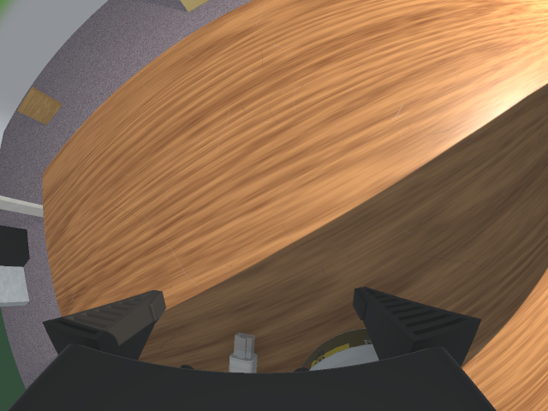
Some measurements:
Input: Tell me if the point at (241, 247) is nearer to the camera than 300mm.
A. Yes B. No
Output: A
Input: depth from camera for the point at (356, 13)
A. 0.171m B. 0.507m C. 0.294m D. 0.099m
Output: A
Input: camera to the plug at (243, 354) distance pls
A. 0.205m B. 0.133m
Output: B
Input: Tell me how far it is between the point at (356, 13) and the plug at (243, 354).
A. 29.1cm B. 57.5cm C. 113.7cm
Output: A
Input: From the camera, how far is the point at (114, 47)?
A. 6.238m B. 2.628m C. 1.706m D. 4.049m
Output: C
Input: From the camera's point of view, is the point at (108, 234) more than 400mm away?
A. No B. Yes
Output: A
